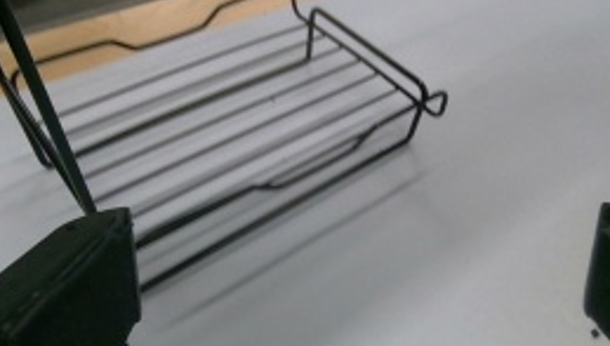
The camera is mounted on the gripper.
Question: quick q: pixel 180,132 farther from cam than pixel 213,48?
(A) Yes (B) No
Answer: B

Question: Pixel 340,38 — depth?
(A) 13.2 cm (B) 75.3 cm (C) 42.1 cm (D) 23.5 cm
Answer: C

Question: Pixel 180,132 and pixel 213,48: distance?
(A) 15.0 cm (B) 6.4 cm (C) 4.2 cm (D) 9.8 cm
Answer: D

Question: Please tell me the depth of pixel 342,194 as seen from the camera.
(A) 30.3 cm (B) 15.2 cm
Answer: A

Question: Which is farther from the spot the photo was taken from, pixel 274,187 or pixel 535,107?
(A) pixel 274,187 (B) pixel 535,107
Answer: B

